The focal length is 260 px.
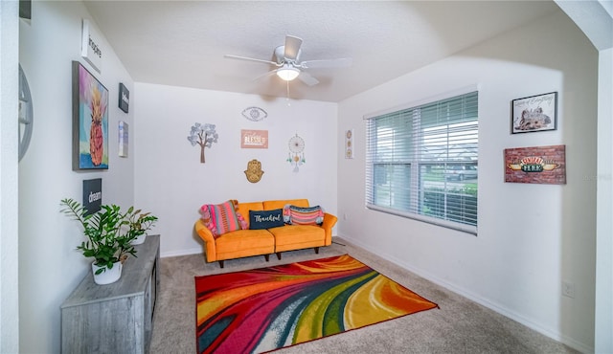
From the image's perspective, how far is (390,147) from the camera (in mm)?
3850

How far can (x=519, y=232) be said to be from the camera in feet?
7.61

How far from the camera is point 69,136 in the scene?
1.66 m

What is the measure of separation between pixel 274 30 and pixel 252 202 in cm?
278

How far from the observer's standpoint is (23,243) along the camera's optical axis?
1.24m

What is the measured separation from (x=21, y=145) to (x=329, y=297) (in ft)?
8.39

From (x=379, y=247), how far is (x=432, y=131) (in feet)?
6.01

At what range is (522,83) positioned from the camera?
2291mm

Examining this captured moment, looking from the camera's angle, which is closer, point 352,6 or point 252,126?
point 352,6

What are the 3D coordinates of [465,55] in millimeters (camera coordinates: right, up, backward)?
(1654, 1274, -2748)

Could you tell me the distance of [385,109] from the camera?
381cm

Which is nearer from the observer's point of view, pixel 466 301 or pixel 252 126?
pixel 466 301

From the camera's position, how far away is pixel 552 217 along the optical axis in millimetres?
2113

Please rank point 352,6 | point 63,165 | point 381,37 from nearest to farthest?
point 63,165 → point 352,6 → point 381,37

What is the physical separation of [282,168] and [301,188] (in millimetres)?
510

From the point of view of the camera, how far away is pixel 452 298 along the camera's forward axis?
270cm

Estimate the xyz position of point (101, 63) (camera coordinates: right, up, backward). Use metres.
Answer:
(-1.79, 0.99, -2.30)

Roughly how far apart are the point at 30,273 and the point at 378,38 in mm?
2953

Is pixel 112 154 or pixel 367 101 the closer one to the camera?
pixel 112 154

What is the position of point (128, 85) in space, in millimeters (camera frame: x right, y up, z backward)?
(-2310, 1189, -3424)

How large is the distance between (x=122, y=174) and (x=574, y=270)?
4.37 meters

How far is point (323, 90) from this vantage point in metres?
4.18

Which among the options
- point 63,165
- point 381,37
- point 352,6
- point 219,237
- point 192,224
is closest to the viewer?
point 63,165
